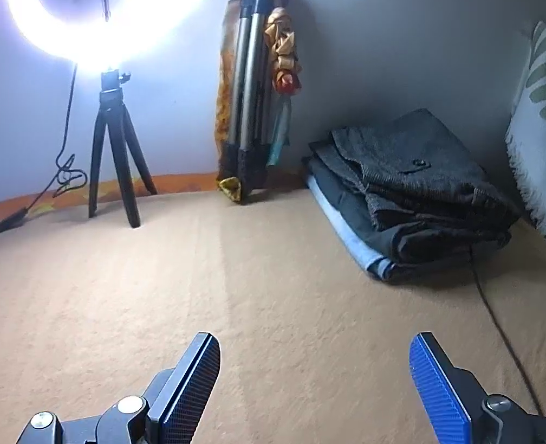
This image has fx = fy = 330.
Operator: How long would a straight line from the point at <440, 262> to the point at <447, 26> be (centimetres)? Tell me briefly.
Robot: Around 45cm, point to point.
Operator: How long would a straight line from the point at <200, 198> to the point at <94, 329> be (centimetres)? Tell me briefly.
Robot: Around 26cm, point to point.
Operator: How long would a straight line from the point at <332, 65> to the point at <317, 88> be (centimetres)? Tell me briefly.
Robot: Around 5cm, point to point.
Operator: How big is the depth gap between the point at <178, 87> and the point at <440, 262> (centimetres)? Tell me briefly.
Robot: 11cm, approximately.
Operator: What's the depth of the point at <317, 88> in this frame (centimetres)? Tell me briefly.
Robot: It's 52cm away.
